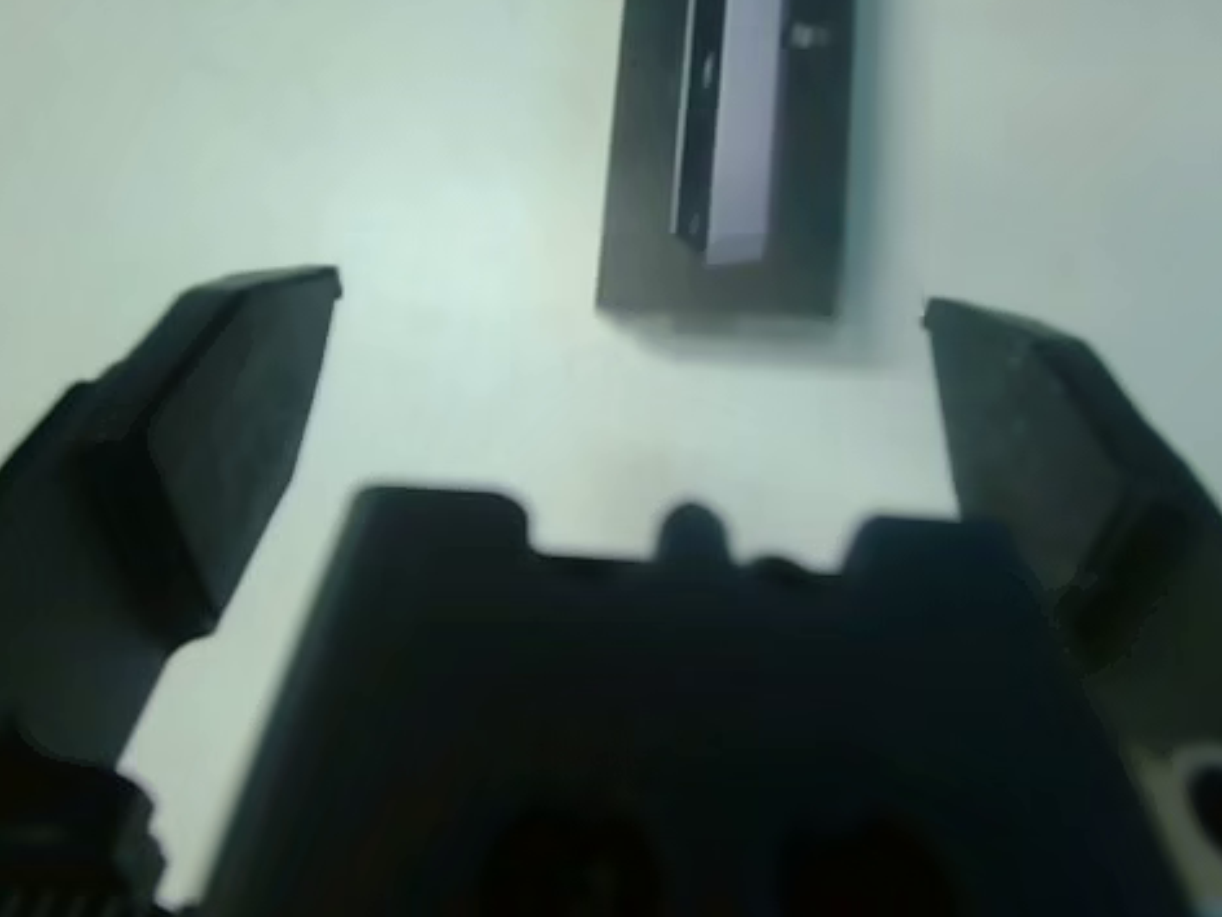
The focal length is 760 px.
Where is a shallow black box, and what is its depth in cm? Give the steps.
Pixel: (736, 53)
Edges: (619, 78), (851, 94)
Span in pixels = √((851 - 619)² + (94 - 78)²) = 233 px
Real span ≈ 5.7 cm
Distance from the camera = focal length · real span / span in pixels = 760 · 5.7 / 233 = 18.6 cm
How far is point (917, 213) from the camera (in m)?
0.19
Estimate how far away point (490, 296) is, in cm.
21.7
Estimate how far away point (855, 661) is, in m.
0.05
